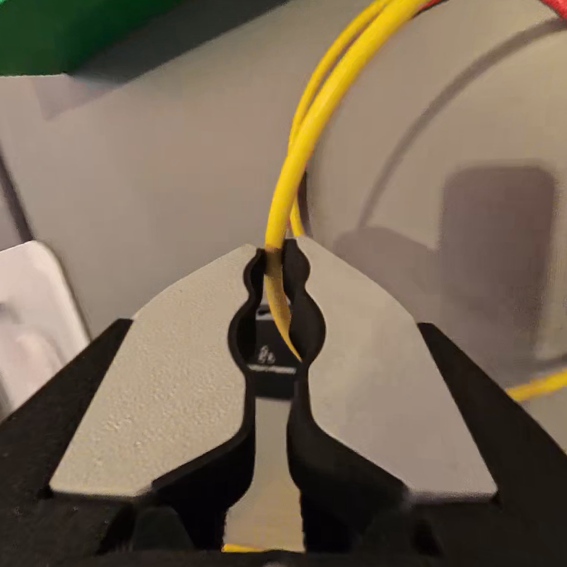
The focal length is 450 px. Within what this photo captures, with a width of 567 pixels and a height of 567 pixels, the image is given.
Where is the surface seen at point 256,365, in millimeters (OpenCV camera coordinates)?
(-17, 52, 284)

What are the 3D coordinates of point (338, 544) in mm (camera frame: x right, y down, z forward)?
(37, 181, 314)

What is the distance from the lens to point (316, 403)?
3.02 inches

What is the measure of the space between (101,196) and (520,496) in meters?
0.332

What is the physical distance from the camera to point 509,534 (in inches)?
2.34

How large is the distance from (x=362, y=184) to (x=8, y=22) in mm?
184

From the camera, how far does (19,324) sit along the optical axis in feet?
1.406

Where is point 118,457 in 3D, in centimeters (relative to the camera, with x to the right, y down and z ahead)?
(-2.5, 2.6, 6.7)

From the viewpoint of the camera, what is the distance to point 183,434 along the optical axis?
0.071m

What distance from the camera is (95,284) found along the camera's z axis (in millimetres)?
367

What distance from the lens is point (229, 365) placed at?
8.4 cm

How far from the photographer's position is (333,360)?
0.086m

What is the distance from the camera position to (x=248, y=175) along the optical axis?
0.271 m

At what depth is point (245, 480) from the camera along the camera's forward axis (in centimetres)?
7.5
